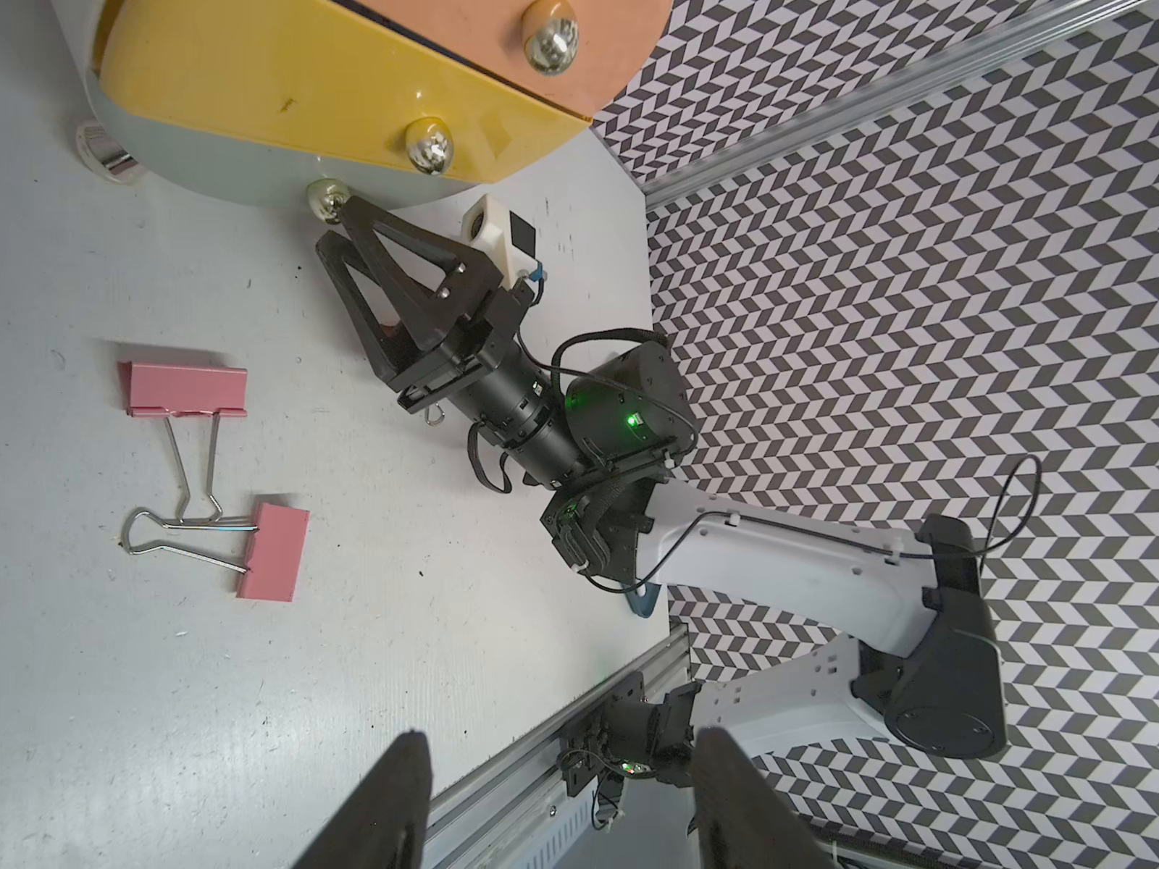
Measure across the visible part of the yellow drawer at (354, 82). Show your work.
Physical size ≈ 20.6 cm
Edges: (108, 35), (583, 127)
Size in pixels = √((583 − 108)² + (127 − 35)²) = 484 px
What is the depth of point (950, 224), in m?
0.658
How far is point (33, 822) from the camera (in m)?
0.206
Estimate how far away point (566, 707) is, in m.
0.546
